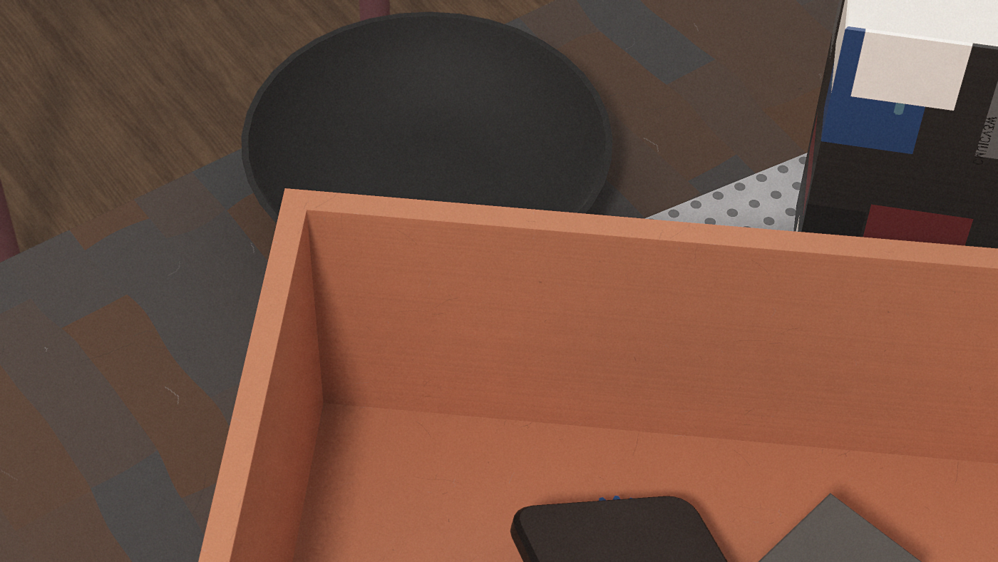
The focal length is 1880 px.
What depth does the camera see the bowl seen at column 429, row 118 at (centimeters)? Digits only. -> 87.0
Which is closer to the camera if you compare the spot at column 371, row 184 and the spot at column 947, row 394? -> spot at column 947, row 394
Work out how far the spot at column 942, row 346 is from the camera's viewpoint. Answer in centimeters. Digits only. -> 70.1
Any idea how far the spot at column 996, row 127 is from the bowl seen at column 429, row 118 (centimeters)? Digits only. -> 27.3
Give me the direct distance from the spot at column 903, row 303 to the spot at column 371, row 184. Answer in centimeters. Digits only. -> 26.4
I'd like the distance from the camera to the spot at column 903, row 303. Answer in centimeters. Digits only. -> 68.4
